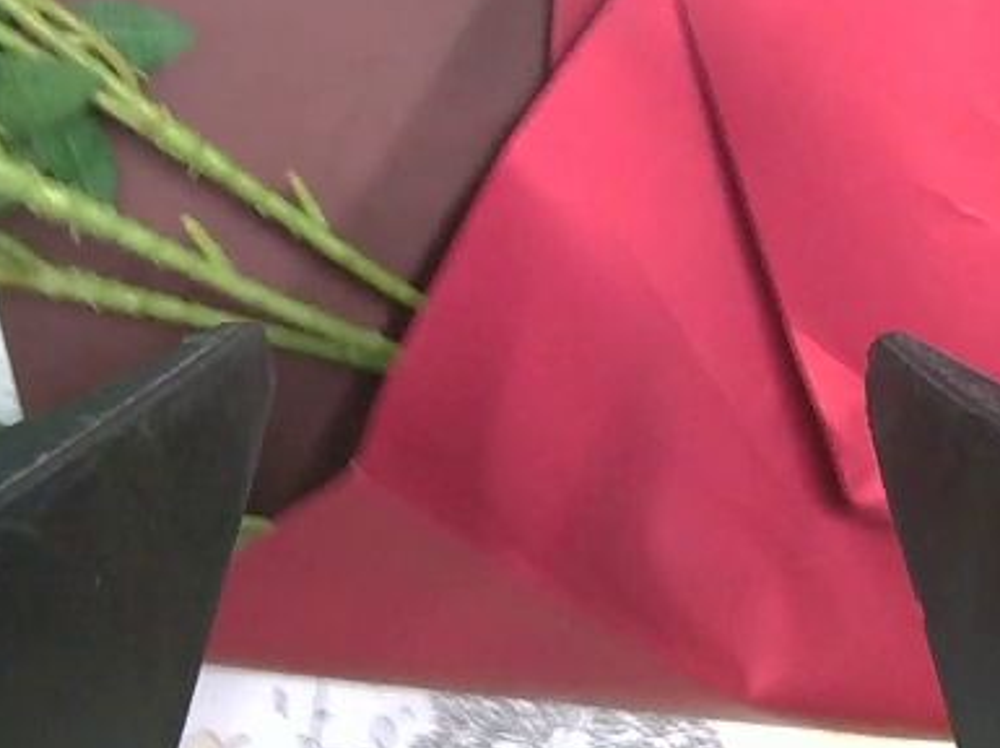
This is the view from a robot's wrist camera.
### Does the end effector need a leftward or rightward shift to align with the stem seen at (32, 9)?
Left

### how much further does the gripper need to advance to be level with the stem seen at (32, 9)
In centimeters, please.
10.2 cm

